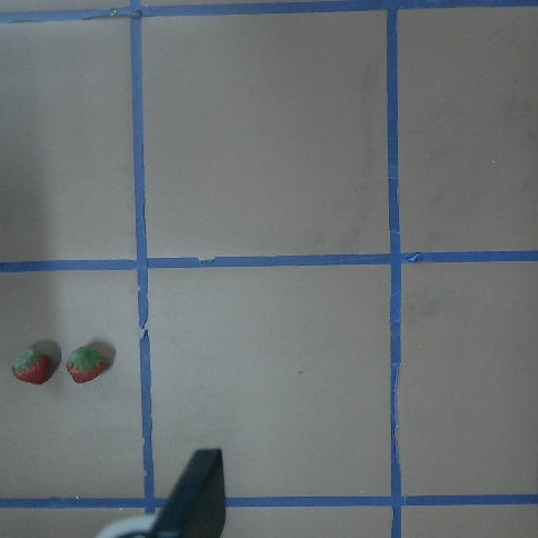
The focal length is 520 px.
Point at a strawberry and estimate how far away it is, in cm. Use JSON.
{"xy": [86, 363], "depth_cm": 48.1}
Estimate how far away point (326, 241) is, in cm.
50.0
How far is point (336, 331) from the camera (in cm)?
50.4
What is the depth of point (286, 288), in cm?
50.3
